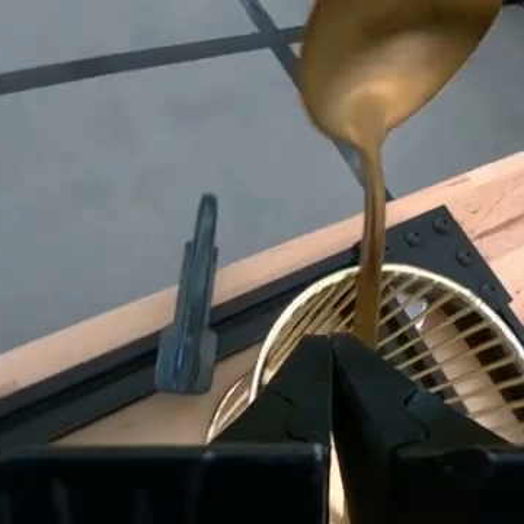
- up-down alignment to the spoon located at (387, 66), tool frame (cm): 6 up
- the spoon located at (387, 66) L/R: right
